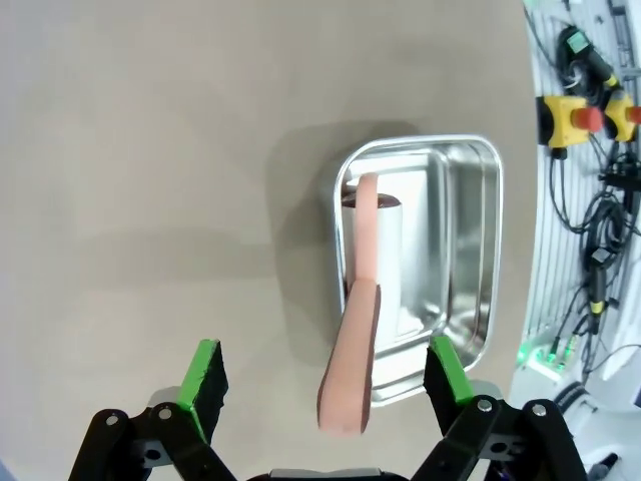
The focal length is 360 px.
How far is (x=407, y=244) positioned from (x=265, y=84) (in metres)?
0.161

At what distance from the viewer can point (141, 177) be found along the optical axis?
0.210 metres

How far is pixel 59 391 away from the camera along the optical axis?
221 mm

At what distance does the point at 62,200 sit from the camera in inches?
7.68

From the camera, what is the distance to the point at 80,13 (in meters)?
0.165

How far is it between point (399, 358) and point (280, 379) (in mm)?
101

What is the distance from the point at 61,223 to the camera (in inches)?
7.81

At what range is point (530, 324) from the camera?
23.69 inches

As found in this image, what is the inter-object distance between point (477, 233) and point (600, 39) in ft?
2.195

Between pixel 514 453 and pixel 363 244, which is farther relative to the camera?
pixel 363 244

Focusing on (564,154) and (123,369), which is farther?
(564,154)

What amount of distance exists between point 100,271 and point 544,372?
0.706 meters

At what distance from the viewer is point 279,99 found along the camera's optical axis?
226mm

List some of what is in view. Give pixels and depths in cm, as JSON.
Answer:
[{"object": "handle", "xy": [351, 375], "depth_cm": 15.8}]

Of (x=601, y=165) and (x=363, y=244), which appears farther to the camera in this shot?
(x=601, y=165)

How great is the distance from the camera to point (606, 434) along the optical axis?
1.302ft

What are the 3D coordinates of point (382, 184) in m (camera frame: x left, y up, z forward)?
(-0.046, 0.045, 0.264)

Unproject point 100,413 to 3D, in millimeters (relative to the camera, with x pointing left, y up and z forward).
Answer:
(66, -50, 88)
